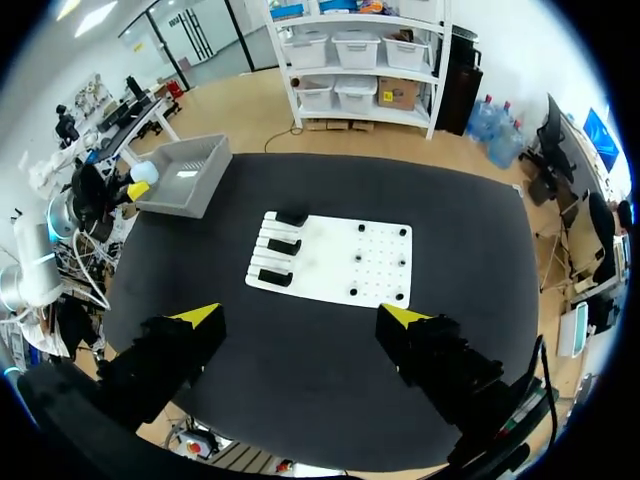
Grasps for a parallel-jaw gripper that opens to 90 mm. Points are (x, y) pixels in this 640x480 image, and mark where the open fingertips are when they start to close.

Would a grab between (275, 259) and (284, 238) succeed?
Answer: Yes

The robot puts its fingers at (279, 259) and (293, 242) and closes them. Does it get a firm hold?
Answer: Yes

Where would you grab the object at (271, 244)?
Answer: [[284, 260], [289, 239]]

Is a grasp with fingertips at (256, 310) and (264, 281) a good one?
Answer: No

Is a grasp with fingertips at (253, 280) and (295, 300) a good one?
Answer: No

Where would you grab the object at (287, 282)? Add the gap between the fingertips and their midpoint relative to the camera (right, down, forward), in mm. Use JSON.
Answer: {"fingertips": [[276, 291], [281, 269]], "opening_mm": 41, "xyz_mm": [-51, 84, 368]}

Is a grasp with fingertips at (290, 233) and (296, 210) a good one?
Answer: Yes

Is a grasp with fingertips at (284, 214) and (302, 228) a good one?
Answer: No

